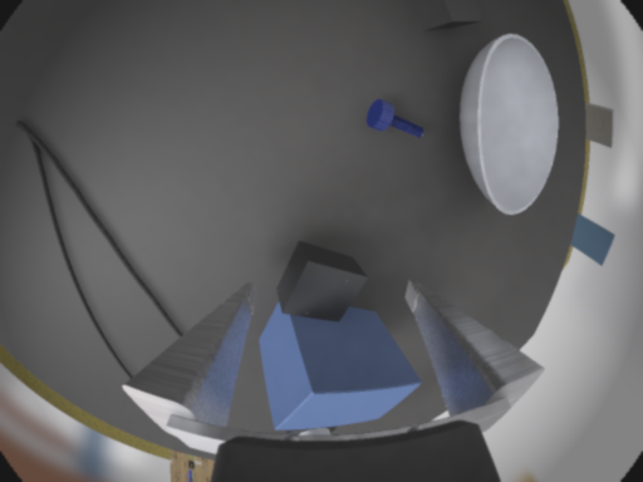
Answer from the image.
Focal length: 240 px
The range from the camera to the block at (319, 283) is 14.9 cm.
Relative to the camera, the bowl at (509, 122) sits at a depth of 16.2 cm.
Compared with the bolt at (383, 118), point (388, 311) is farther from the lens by 10.8 cm.
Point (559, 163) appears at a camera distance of 22.9 cm.
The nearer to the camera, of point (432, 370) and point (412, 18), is point (412, 18).
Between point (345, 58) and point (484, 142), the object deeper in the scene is point (484, 142).
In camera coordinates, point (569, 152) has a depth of 23.0 cm.
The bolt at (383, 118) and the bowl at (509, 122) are 16.1 cm apart.
